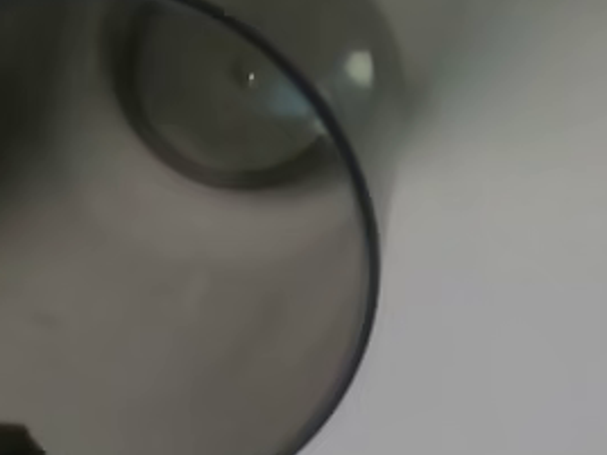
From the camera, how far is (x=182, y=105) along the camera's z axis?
25.7cm

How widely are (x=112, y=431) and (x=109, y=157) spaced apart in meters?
0.079

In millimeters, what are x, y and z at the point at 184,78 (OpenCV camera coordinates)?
(-22, -27, 255)

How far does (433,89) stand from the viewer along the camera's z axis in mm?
250

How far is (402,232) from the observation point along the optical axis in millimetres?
260

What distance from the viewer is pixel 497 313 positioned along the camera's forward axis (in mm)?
263

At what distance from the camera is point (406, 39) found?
0.247 metres

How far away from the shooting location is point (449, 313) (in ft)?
0.867

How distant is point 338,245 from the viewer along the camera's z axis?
25.2 cm

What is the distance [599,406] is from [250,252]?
0.243 feet

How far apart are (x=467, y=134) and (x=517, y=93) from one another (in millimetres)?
12

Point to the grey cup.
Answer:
[91,247]

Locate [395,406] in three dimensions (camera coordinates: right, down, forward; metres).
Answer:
(0.018, 0.035, 0.273)

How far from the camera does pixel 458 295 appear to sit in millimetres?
263
